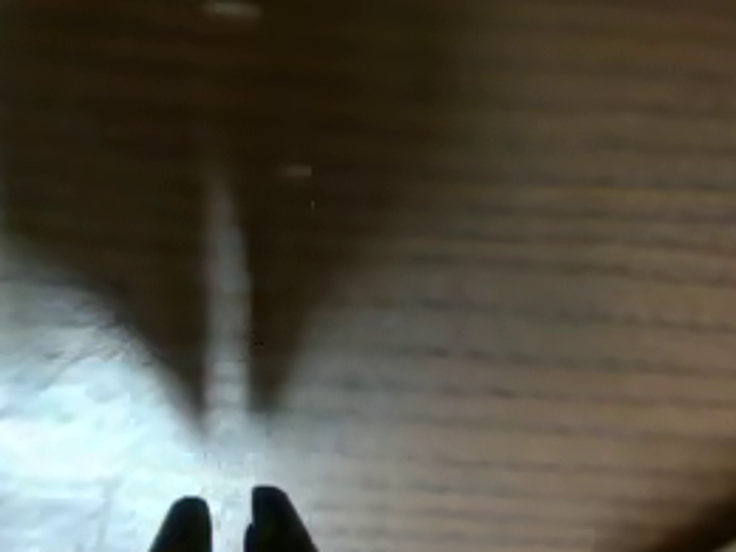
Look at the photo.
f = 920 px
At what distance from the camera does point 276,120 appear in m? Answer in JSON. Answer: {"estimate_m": 0.089}
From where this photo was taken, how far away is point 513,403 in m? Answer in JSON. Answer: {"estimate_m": 0.110}
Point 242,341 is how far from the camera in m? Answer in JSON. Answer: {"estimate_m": 0.100}
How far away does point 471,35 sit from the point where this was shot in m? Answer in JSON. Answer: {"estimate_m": 0.089}
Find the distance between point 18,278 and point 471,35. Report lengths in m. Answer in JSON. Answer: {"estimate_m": 0.051}
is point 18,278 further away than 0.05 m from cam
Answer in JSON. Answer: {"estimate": true}
